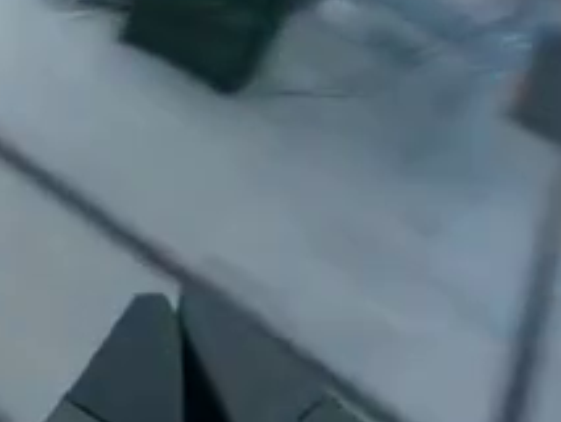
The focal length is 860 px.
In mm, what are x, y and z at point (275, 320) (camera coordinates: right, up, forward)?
(-24, -301, 2402)

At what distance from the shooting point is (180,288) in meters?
2.282

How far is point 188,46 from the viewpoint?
3142 millimetres

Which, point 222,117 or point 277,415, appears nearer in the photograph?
point 277,415

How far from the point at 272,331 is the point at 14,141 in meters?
0.917

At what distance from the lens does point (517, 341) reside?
2888 millimetres

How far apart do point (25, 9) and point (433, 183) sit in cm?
166.8

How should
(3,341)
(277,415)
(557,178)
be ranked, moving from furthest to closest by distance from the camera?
(557,178)
(3,341)
(277,415)

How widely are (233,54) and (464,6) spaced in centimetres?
86.1

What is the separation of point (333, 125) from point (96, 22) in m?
0.995

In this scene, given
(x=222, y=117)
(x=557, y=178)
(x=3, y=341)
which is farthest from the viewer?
(x=557, y=178)

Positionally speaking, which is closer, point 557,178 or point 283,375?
point 283,375

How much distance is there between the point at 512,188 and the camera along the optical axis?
369.6 cm

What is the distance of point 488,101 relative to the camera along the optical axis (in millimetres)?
4117

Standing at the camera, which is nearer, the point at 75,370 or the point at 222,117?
the point at 75,370

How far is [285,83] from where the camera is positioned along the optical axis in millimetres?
3459

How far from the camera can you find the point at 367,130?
3467mm

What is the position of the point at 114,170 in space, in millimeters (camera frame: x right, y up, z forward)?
(-503, 124, 2539)

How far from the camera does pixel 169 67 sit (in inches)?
123.87

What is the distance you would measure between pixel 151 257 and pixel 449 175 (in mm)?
1568

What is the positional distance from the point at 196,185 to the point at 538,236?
1471 mm

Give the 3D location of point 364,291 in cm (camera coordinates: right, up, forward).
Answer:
(24.0, -24.2, 270.1)

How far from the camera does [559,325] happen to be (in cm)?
308.1
